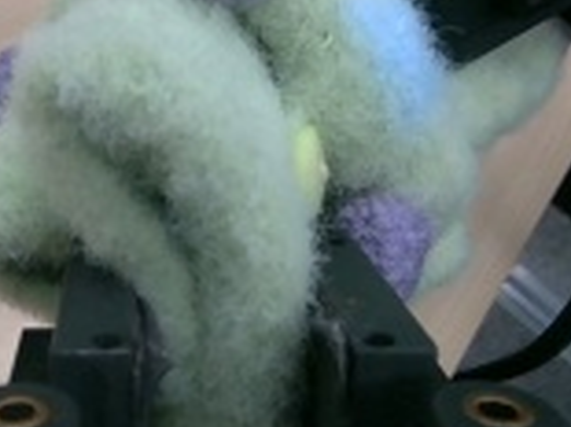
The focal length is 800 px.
(1) How far back from the lens is pixel (93, 417) in cm?
Solution: around 7.3 centimetres
(2) Please identify which of pixel (186, 16) and pixel (488, 296) is nearest the camera.
Solution: pixel (186, 16)
(3) What's the distance to pixel (340, 292) from the camera position in cm?
Solution: around 8.8 centimetres
(4) camera to pixel (64, 49) distance pls
Measure in cm.
Solution: around 7.9 centimetres
(5) What depth does the camera see pixel (16, 134) at in cm?
Solution: around 8.6 centimetres
(6) From where this photo was taken, how far away is pixel (307, 292) in cm?
Solution: around 8.9 centimetres
